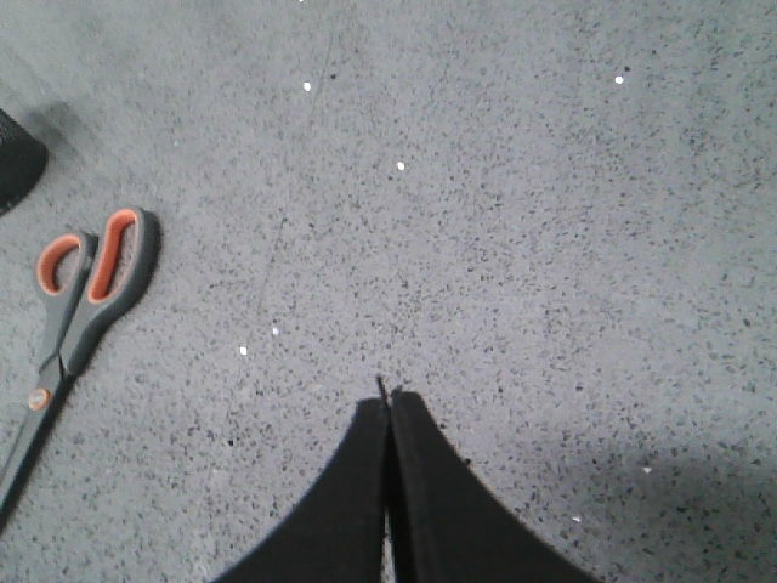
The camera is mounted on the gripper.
the scissors at x=81, y=306 ahead of fingertips along the gripper's pointing direction (cm): 20.0
the scissors at x=81, y=306 lateral side vs the fingertips: left
